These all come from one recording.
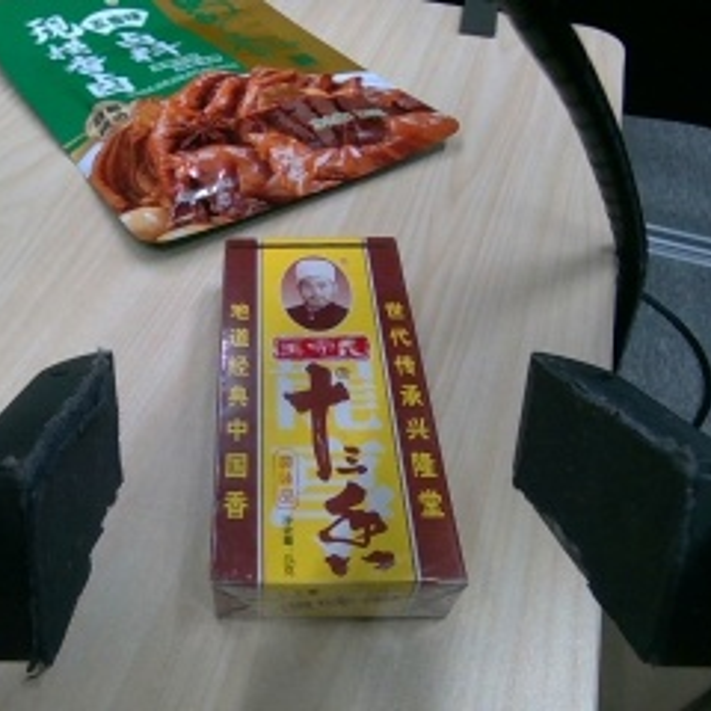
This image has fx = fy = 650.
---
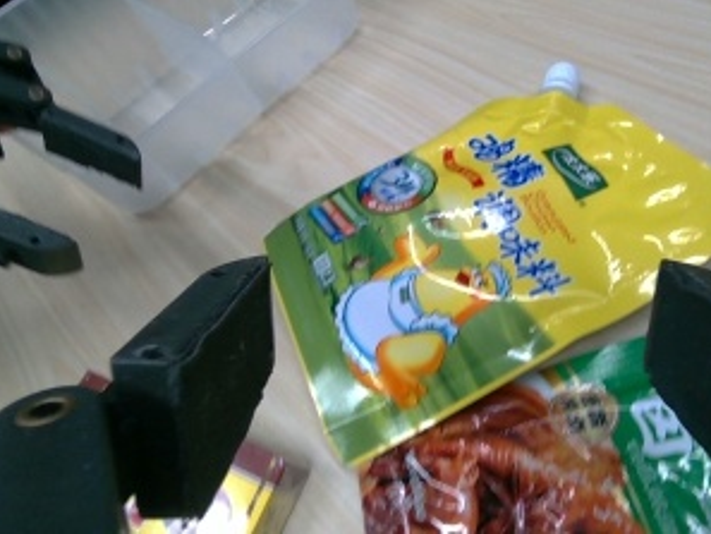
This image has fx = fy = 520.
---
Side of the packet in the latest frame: right.
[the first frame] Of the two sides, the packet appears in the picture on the left.
